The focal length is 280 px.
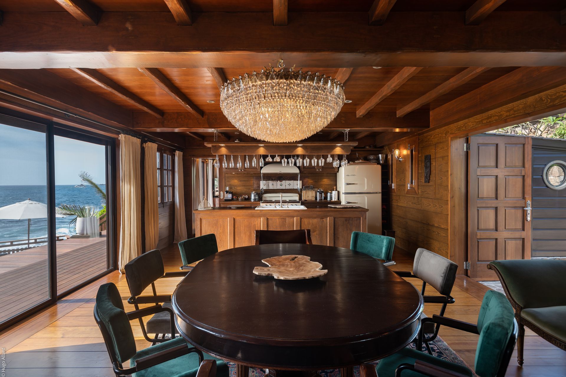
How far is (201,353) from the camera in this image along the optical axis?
138 centimetres

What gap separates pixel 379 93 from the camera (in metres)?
3.38

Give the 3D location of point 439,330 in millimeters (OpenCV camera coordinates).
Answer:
(1549, 1402, 2746)

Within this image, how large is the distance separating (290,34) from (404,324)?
179 centimetres

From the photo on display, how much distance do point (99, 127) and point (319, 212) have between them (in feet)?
11.8

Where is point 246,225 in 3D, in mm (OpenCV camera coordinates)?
(-633, 646, 4832)

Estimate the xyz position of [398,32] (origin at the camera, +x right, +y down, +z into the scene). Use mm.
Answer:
(765, -1031, 1837)

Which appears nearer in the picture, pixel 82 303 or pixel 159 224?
pixel 82 303

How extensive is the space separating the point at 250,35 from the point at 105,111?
2.89m

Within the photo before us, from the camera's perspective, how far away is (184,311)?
138cm

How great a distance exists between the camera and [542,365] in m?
2.17

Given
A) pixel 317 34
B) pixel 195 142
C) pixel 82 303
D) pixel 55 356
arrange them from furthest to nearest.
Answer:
pixel 195 142 > pixel 82 303 > pixel 55 356 > pixel 317 34

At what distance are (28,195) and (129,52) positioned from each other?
2388mm

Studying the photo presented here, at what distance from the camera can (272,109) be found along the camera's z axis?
221 cm

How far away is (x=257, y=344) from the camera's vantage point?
112 cm

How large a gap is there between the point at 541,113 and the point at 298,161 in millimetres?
3591

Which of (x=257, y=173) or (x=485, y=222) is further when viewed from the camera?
(x=257, y=173)

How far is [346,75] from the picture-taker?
2721 mm

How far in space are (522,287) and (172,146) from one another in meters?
6.58

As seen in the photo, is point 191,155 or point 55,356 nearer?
point 55,356

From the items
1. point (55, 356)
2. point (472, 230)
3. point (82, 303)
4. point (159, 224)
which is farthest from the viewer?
point (159, 224)

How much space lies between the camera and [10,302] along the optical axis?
3113 mm

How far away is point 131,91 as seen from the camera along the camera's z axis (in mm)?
3439
